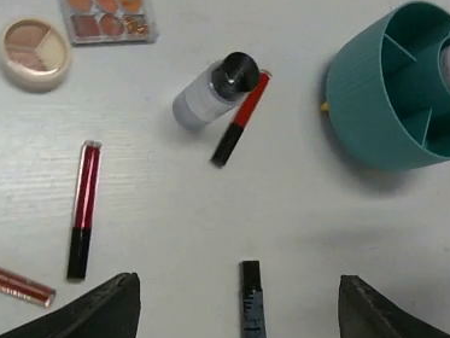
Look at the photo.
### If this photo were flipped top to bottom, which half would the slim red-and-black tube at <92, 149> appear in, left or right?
Left.

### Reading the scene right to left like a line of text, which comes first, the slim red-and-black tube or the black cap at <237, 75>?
The black cap.

